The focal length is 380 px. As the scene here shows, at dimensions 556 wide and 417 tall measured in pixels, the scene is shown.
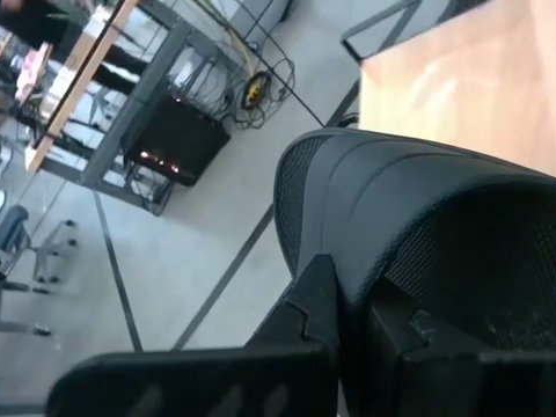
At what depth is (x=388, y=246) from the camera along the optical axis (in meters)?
0.079

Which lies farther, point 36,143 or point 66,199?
point 66,199

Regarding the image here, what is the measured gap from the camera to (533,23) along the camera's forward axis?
257 mm

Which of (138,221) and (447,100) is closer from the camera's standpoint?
(447,100)

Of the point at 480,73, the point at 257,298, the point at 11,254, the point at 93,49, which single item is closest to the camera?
the point at 480,73

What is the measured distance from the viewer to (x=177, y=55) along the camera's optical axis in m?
2.445

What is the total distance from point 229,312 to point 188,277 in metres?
0.487

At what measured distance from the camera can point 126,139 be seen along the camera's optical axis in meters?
2.391

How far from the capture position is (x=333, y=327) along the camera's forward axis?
66 millimetres

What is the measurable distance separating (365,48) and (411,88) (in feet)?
5.938

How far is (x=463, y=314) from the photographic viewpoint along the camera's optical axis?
0.124 metres

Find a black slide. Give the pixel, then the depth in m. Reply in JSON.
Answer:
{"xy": [462, 232], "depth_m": 0.125}

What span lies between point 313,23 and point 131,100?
119.8cm

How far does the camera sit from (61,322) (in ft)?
10.883

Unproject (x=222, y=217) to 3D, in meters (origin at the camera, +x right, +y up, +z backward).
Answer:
(-0.318, -0.051, -2.255)

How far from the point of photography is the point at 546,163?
21.8 cm

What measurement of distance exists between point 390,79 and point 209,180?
2.242 metres

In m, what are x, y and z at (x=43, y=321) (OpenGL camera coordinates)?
(-2.127, -1.031, -3.597)
